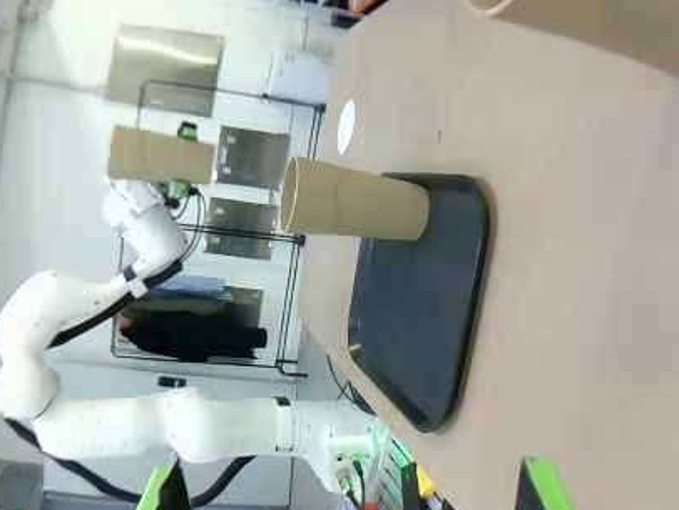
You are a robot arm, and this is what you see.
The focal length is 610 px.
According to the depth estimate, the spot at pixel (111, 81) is 4.04 m from the camera.
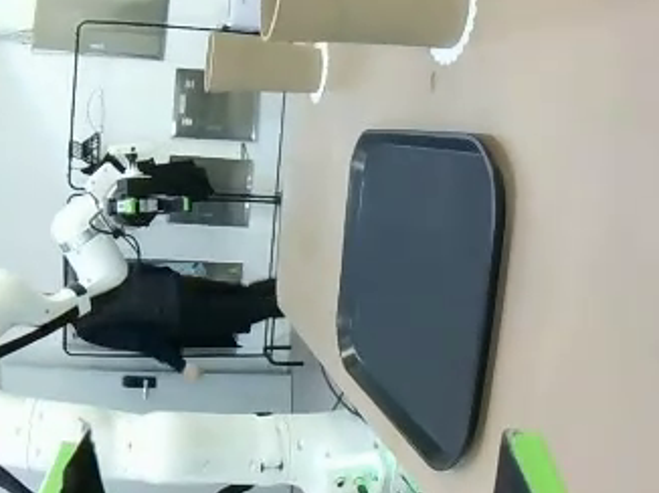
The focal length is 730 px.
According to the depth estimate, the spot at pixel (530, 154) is 0.47 m from the camera.
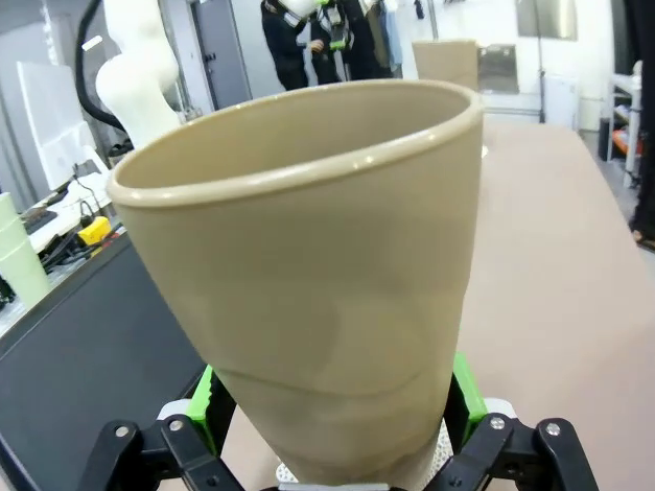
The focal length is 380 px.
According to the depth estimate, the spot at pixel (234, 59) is 4.25 m from the camera.
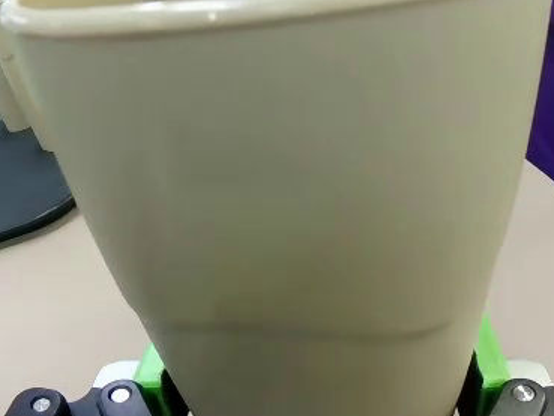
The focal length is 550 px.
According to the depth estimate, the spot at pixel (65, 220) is 0.39 m from the camera.
